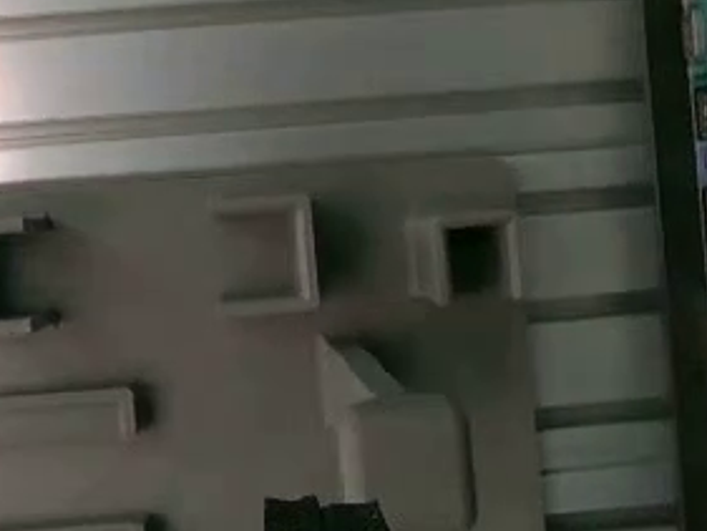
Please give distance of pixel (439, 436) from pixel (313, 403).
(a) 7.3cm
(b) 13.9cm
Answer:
b
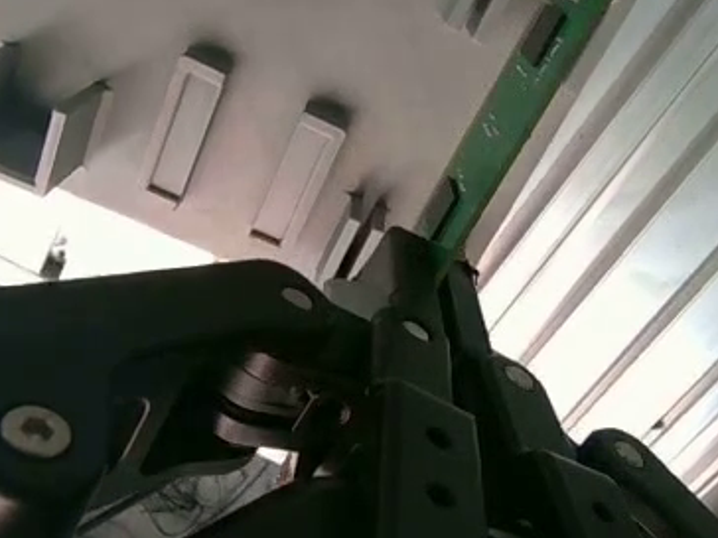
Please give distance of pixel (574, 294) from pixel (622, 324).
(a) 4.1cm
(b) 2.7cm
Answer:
b
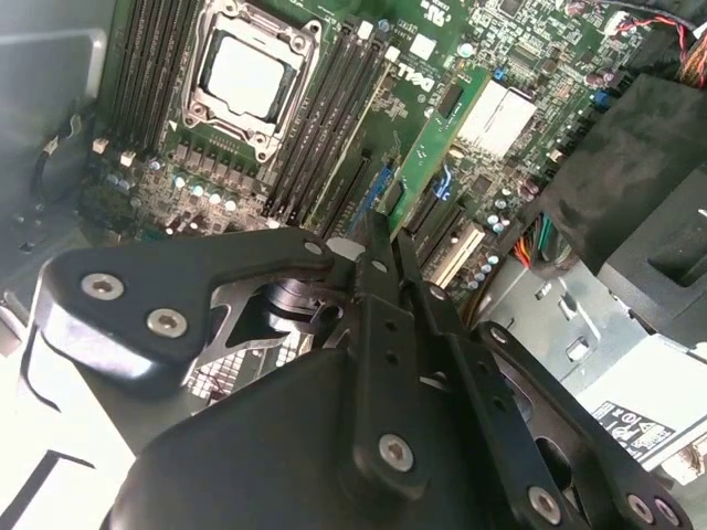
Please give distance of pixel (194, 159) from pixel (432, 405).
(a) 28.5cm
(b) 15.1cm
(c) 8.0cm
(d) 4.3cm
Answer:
a
